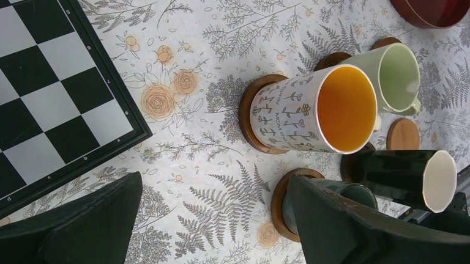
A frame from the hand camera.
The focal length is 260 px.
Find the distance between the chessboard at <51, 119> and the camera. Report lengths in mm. About 242 millimetres
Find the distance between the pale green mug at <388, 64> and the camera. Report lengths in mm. About 358 millimetres
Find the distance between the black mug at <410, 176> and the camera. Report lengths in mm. About 344 millimetres
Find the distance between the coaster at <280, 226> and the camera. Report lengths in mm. About 375 millimetres
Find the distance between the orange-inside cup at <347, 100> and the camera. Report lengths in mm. About 289 millimetres
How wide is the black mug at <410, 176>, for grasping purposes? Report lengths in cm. About 7.5 centimetres
